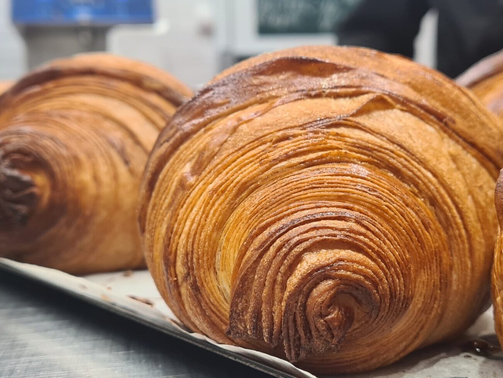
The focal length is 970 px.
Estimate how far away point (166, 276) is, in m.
0.241
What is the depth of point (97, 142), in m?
0.301
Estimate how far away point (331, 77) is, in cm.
24.3
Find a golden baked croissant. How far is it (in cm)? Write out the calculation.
Location: (326, 207)
Edges: (140, 221), (491, 194)
Apparent size = sqrt((491 - 140)^2 + (221 - 194)^2) = 352 px
Actual size ≈ 8.5 cm
Distance = focal length * actual size / apparent size = 970 * 8.5 / 352 = 23.4 cm
